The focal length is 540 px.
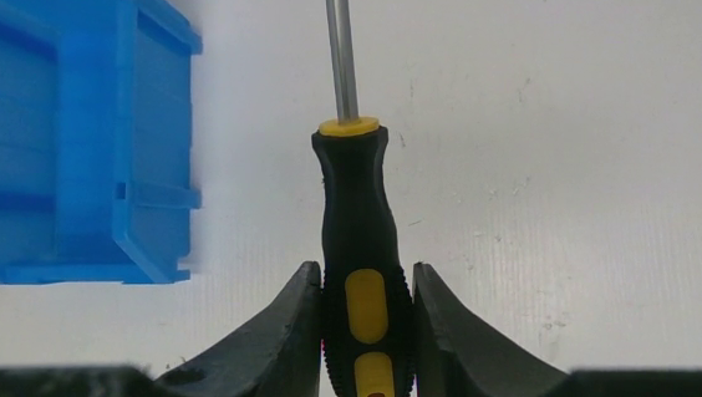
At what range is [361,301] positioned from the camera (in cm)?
10.8

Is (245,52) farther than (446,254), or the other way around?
(245,52)

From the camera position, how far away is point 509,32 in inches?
17.00

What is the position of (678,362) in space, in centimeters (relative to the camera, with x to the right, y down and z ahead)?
(25.2, 12.6, 39.4)

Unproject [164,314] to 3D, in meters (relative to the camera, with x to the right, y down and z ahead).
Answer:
(-0.160, 0.100, 0.464)

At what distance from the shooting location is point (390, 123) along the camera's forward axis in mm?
443

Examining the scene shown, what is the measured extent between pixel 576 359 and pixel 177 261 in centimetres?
32.5

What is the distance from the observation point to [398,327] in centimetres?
9.4

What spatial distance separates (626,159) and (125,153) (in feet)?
1.21

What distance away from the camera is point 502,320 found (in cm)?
41.8

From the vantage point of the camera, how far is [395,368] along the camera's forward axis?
0.247 feet

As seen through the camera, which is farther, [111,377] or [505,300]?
[505,300]

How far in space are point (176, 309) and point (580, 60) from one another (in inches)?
15.53

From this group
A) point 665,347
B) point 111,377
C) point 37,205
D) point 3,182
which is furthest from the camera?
point 37,205

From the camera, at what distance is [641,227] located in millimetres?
405

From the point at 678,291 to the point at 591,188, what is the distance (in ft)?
0.34

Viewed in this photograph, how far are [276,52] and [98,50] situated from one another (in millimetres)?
166

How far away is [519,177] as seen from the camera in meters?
0.42

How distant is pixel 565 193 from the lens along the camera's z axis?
41.6 cm

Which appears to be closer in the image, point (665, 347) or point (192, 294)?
point (665, 347)

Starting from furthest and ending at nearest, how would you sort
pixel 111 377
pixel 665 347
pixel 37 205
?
1. pixel 37 205
2. pixel 665 347
3. pixel 111 377

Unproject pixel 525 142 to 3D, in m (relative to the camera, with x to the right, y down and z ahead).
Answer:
(0.140, -0.045, 0.424)

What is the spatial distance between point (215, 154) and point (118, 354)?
0.19 meters
